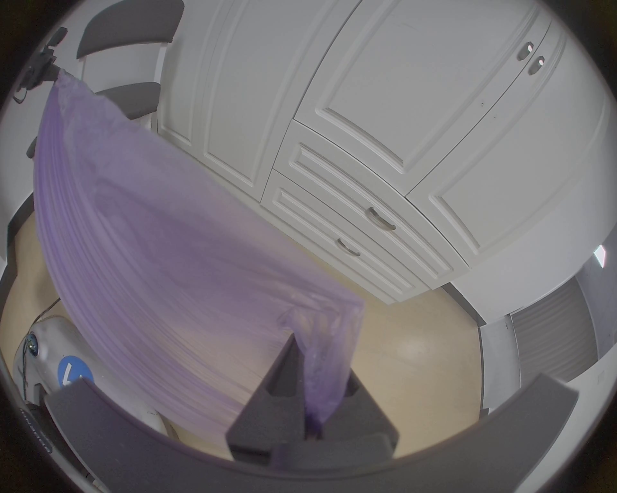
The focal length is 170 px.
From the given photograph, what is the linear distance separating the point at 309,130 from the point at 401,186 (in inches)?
11.92

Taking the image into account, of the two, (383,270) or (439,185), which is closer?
(439,185)

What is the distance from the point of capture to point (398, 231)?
514 mm

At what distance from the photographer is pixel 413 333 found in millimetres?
808

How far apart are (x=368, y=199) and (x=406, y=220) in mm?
141

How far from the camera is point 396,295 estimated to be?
29.20 inches

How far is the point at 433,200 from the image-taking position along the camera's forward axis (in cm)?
40.9

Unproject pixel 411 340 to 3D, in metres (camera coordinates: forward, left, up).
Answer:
(0.777, -0.582, -0.532)

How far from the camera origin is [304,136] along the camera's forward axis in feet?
1.383

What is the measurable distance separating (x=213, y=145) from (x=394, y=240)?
76.9cm

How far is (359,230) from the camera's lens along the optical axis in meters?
0.572

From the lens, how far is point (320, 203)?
22.04 inches

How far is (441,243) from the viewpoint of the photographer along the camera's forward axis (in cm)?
47.7

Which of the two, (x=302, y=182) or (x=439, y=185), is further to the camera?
(x=302, y=182)

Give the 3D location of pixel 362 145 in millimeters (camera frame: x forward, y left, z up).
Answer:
(389, -142, 268)

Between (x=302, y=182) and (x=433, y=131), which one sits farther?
(x=302, y=182)

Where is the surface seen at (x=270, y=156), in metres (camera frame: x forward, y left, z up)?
(0.500, 0.127, 0.296)

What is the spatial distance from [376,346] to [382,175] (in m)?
0.697

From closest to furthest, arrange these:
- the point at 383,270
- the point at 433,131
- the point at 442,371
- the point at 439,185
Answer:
1. the point at 433,131
2. the point at 439,185
3. the point at 383,270
4. the point at 442,371

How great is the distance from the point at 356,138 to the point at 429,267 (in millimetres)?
528

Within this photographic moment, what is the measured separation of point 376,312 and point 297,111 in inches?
34.38

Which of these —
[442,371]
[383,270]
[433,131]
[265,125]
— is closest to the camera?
[433,131]

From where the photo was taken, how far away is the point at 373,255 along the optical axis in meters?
0.630
